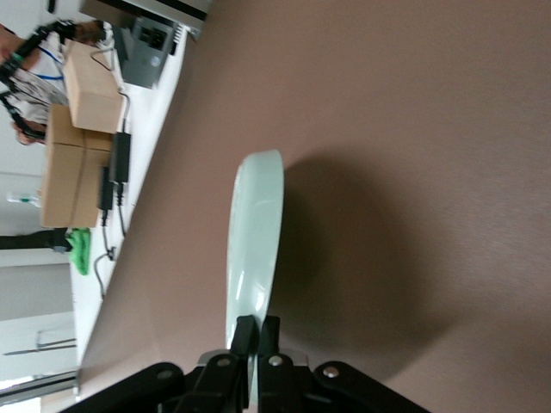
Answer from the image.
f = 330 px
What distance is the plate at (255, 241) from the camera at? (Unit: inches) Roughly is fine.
7 in from the camera.
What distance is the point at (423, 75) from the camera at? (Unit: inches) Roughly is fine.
8 in from the camera.
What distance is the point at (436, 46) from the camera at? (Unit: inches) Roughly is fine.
7 in from the camera.
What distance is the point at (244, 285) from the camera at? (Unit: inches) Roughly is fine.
7 in from the camera.
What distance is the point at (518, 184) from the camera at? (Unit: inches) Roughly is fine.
6 in from the camera.
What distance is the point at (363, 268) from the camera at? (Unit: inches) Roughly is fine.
9 in from the camera.
